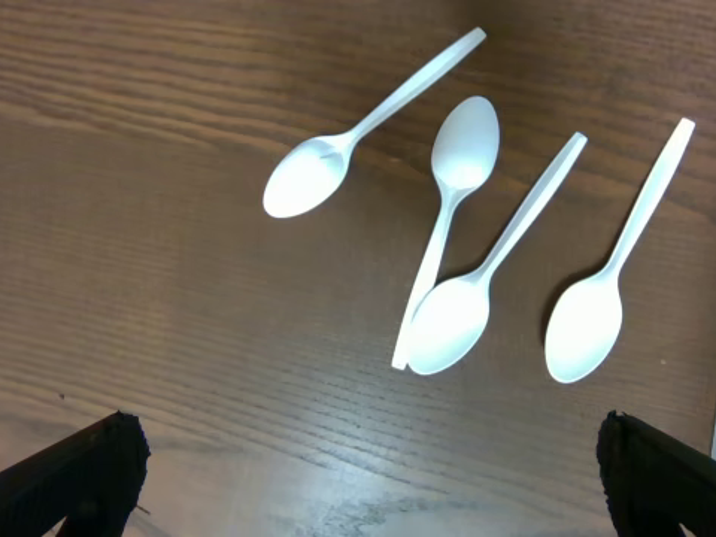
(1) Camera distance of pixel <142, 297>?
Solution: Roughly 0.309m.
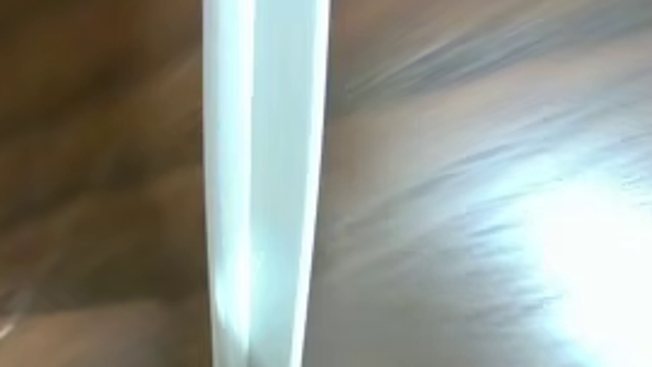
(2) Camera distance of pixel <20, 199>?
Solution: Roughly 0.113m.
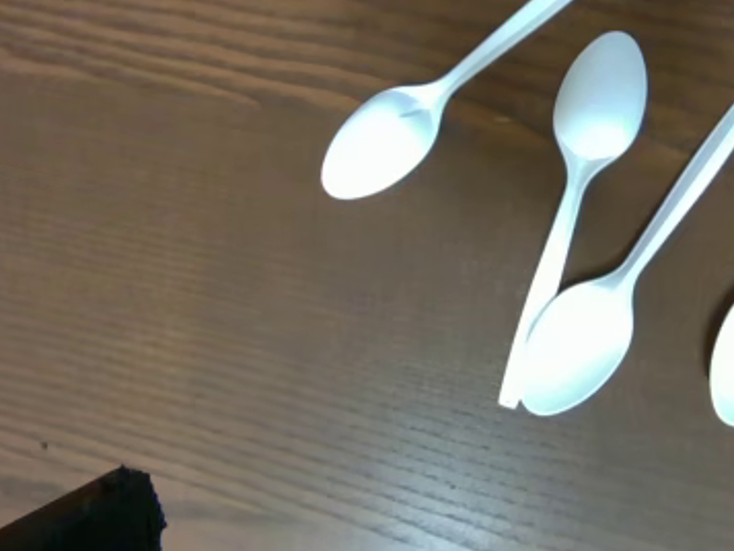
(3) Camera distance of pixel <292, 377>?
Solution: Roughly 0.308m.
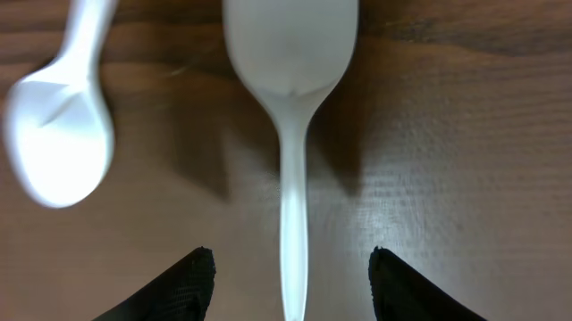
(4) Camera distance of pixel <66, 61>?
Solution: Roughly 0.094m.
